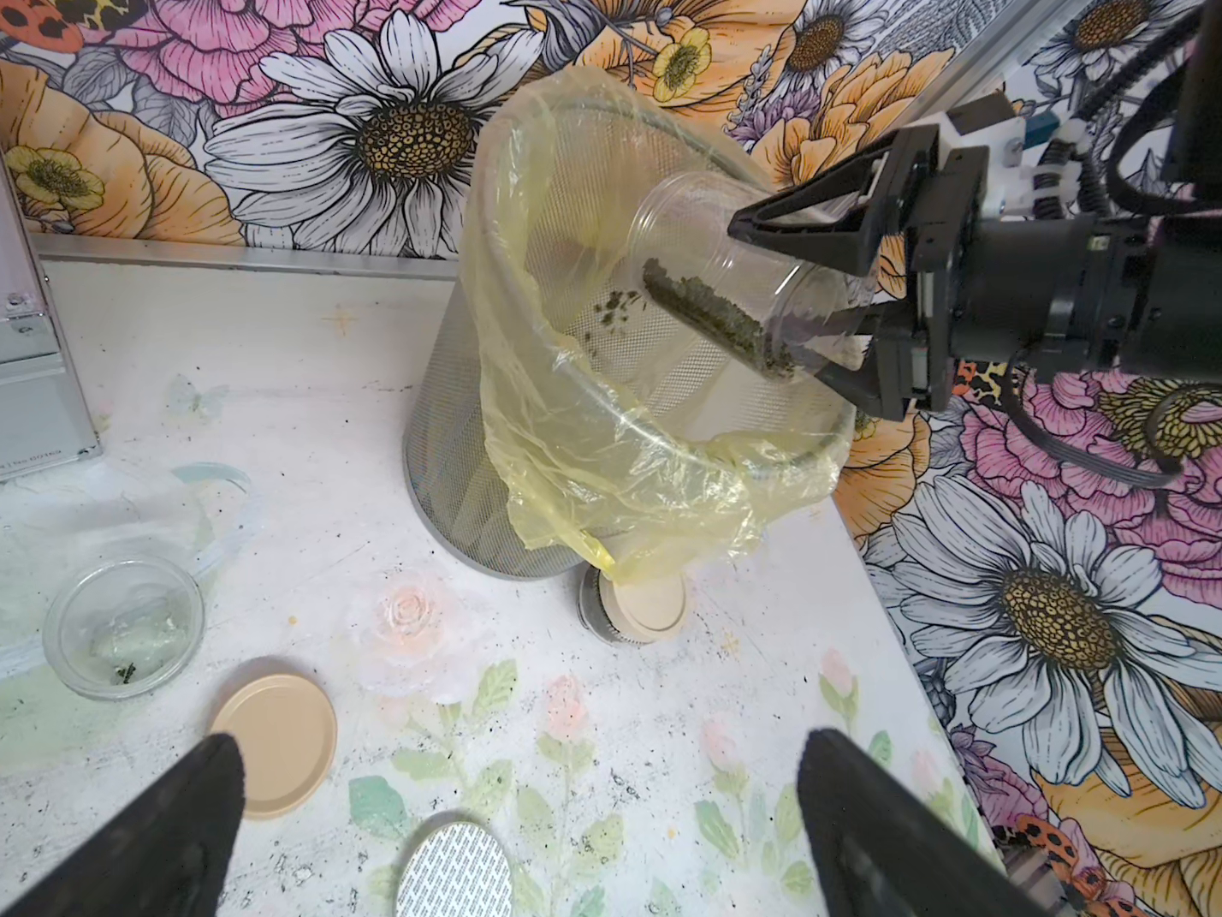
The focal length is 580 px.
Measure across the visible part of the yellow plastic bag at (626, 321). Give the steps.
Real span ~ 27.4 cm
Endpoints: (535, 82), (716, 554)
Apparent span = sqrt((716 - 535)**2 + (554 - 82)**2) = 506 px
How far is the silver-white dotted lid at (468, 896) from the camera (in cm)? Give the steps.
Real span ~ 7.9 cm
Endpoints: (396, 896), (511, 896)
Apparent span = 511 - 396 = 115 px
Depth = focal length * real span / apparent span = 580 * 7.9 / 115 = 39.8 cm
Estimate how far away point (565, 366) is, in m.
0.262
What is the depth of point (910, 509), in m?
0.733
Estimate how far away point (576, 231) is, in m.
0.410
